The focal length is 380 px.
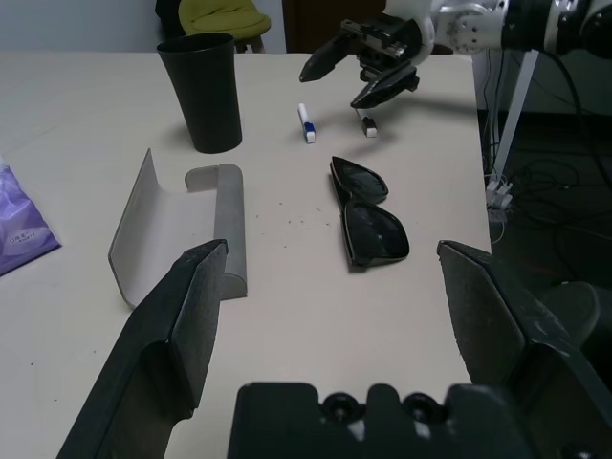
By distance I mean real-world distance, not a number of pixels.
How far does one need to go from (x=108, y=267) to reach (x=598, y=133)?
92.76 inches

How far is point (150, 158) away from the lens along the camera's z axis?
34.7 centimetres

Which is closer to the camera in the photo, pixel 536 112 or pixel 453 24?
pixel 453 24

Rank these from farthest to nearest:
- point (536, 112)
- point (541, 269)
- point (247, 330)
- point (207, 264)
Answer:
point (536, 112)
point (541, 269)
point (247, 330)
point (207, 264)

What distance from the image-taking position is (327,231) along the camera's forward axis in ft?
1.035

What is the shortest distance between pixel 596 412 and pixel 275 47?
264.8cm

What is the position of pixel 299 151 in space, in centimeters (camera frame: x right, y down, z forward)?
(-0.7, -9.2, 43.1)

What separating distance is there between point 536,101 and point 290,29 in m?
1.502

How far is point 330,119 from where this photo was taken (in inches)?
19.50

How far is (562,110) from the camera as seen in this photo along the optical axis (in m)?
1.919

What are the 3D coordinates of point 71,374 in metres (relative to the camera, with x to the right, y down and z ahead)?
(-0.145, 0.088, 0.230)

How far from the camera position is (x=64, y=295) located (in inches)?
11.08

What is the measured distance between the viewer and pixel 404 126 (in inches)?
18.08

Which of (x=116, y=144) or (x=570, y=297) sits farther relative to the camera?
(x=116, y=144)

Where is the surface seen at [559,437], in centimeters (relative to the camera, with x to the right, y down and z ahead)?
(4.8, 3.9, 7.0)

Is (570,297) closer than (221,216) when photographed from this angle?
No

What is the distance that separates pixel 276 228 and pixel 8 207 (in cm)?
20.8

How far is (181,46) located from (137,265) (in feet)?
0.875

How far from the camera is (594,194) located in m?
1.517

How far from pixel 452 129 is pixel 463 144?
3.9 centimetres

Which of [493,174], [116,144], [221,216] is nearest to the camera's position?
[221,216]

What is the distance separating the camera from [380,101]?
0.394 meters

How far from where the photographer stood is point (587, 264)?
48.85 inches
